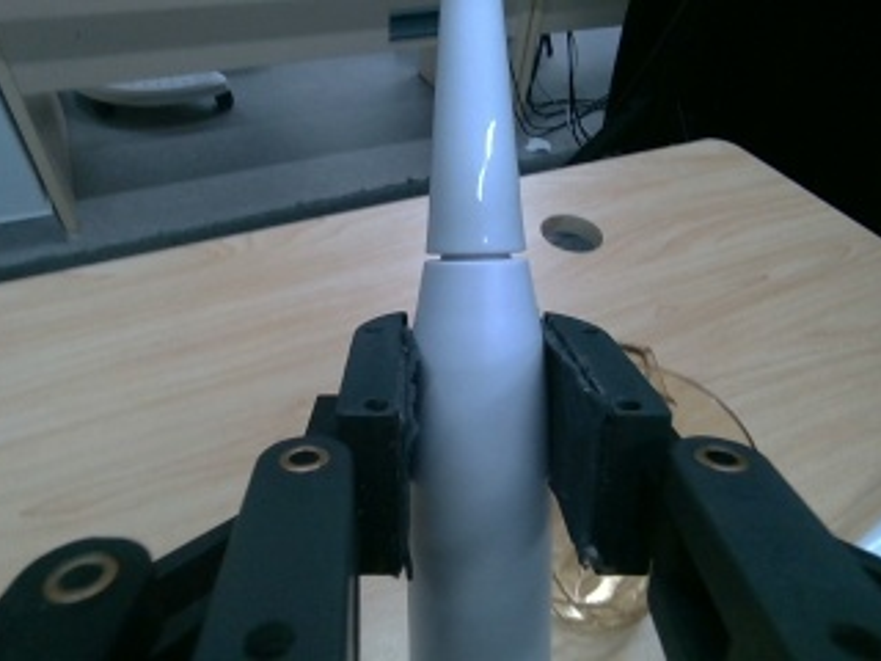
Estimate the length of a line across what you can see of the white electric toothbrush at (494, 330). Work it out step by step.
Physical size: about 2.0 cm
Edges: (414, 330), (538, 330)
Size in pixels = 538 - 414 = 124 px
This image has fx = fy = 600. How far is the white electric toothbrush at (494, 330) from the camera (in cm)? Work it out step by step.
Distance from the camera = focal length * physical size / size in pixels = 600 * 2.0 / 124 = 9.7 cm
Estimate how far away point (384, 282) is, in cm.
41.7
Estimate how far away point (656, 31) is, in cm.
128.5
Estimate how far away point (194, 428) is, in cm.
32.6
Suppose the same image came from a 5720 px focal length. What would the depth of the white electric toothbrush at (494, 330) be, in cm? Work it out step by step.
Distance from the camera = focal length * physical size / size in pixels = 5720 * 2.0 / 124 = 92.3 cm
